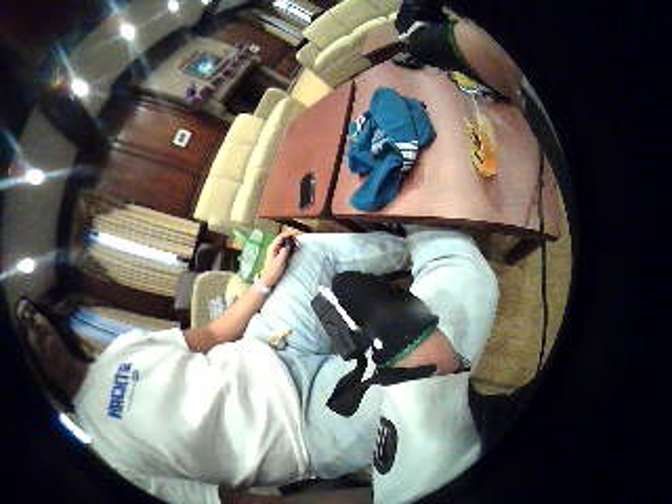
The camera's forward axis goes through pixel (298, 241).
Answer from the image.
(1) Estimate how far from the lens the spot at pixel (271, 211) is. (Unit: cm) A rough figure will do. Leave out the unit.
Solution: 87
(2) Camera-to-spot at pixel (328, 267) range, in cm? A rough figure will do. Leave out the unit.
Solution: 46
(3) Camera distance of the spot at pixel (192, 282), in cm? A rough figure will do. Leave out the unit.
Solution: 176
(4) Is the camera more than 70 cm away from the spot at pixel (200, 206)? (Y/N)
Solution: Y
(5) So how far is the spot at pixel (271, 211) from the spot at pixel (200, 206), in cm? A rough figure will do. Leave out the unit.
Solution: 127
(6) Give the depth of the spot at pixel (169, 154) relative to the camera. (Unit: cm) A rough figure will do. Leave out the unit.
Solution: 248
